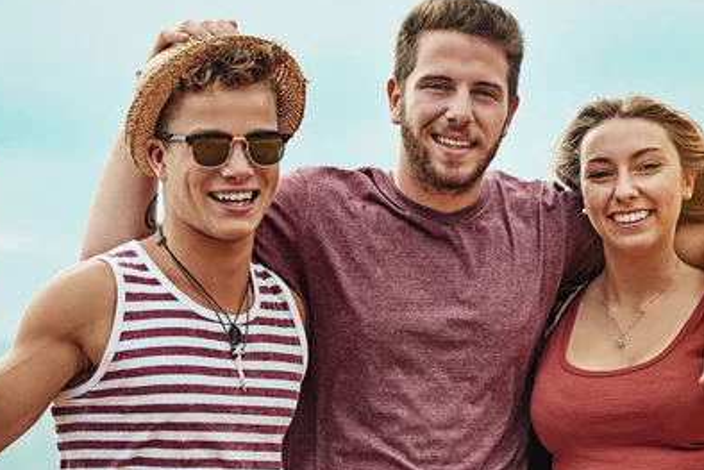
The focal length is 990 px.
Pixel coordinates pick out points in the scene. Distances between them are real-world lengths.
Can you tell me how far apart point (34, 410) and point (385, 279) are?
113 centimetres

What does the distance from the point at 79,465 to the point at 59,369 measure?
293 millimetres

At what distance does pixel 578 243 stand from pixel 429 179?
2.02 ft

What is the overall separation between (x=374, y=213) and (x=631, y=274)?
2.87 ft

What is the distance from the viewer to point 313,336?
10.2ft

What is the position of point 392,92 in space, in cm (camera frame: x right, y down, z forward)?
(14, -51, 352)

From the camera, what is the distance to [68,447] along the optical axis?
2590mm

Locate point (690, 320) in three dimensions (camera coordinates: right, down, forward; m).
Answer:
(1.07, 0.27, 3.07)

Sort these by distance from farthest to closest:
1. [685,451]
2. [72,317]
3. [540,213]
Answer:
[540,213] > [685,451] > [72,317]

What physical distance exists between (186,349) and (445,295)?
35.3 inches

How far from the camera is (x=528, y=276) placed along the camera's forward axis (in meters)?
3.27

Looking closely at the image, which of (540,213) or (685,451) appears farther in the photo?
(540,213)

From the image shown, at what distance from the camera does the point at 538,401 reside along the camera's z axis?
313 cm

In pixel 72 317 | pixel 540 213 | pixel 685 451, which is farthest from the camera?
pixel 540 213

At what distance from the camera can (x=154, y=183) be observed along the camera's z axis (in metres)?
3.07

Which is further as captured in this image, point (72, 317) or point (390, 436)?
point (390, 436)

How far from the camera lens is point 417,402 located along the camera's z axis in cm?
303

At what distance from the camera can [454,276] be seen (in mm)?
3170

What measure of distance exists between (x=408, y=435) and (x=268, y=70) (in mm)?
1159

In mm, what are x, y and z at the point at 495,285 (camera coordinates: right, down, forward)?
(466, 162, 3198)

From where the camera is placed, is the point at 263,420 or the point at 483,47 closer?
the point at 263,420

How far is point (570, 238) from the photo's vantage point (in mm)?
3434

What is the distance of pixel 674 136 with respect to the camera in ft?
10.6
